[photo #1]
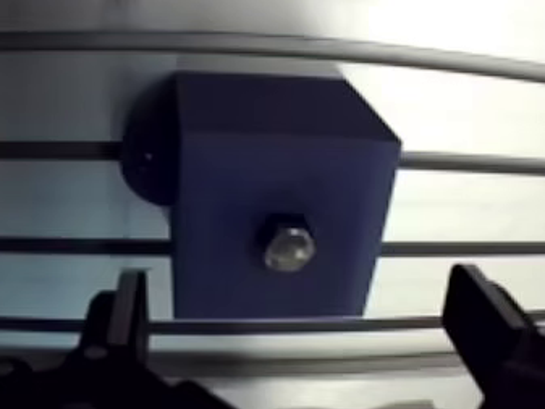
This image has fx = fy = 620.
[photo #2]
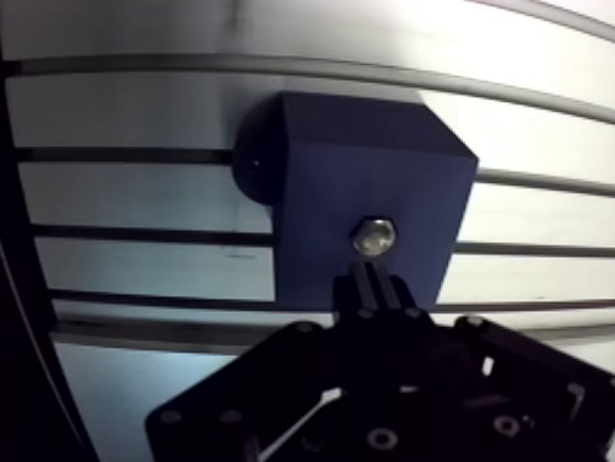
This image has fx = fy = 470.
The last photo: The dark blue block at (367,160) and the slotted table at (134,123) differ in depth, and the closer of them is the dark blue block.
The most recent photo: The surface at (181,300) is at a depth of 11.7 inches.
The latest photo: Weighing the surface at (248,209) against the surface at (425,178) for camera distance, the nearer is the surface at (425,178).
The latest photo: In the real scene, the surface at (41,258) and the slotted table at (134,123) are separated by 4.5 inches, point to point.
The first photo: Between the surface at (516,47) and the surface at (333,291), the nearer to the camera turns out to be the surface at (333,291).
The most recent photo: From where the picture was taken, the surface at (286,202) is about 7.0 inches away.
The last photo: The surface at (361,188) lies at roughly 7.0 inches from the camera.
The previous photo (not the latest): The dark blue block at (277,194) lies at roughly 8.3 inches from the camera.
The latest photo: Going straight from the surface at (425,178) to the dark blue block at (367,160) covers 1.0 inches.
